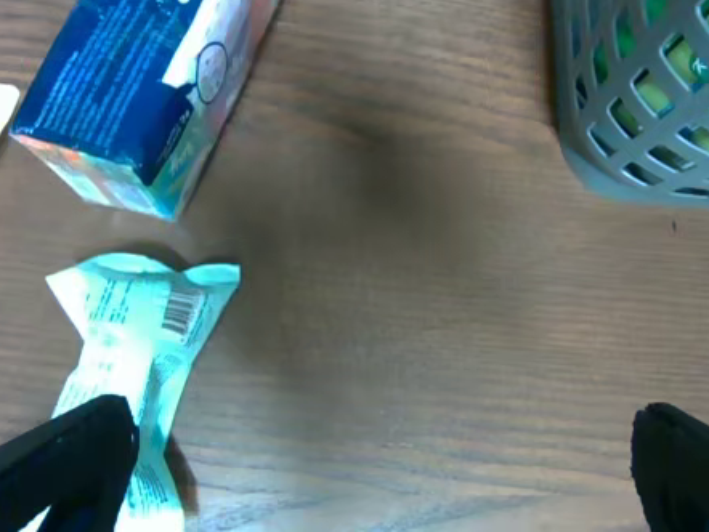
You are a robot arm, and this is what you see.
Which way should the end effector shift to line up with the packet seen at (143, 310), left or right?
left

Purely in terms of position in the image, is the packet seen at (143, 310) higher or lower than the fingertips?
higher

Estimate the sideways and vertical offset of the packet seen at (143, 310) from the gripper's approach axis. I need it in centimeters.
left: 9.9 cm / down: 4.7 cm

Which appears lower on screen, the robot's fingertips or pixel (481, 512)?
pixel (481, 512)

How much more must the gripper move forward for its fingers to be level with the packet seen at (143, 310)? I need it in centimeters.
approximately 11.0 cm

